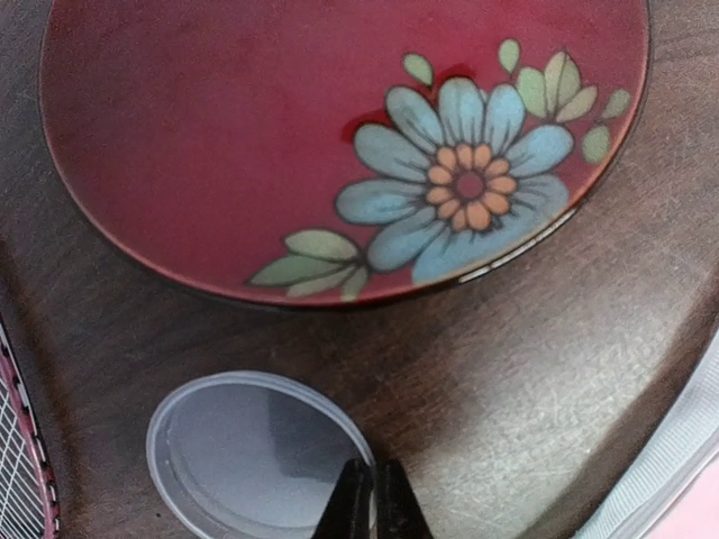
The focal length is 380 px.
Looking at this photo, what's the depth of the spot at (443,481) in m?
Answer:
Around 0.095 m.
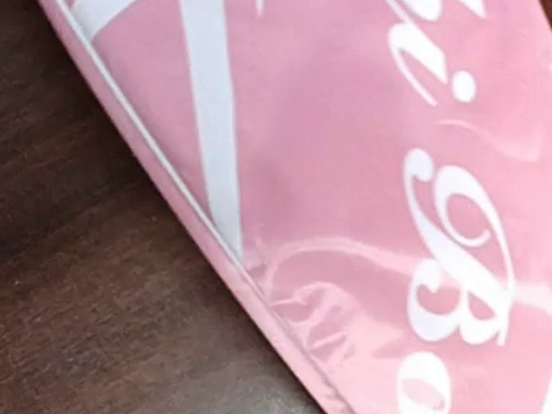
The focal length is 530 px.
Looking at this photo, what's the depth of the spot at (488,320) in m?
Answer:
Around 0.191 m.
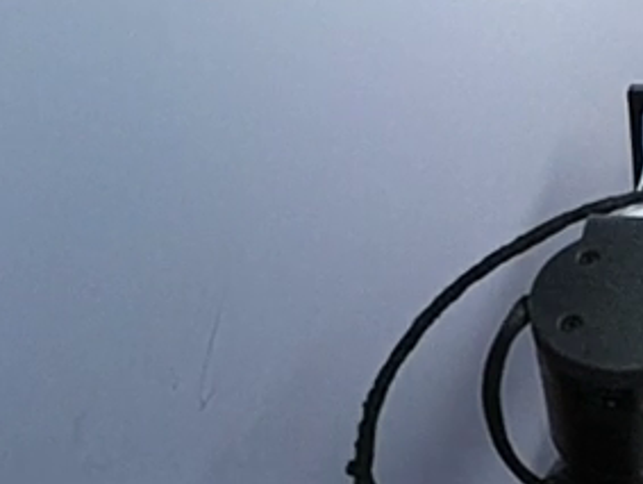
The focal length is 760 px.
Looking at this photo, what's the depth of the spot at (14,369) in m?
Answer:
Around 0.753 m.
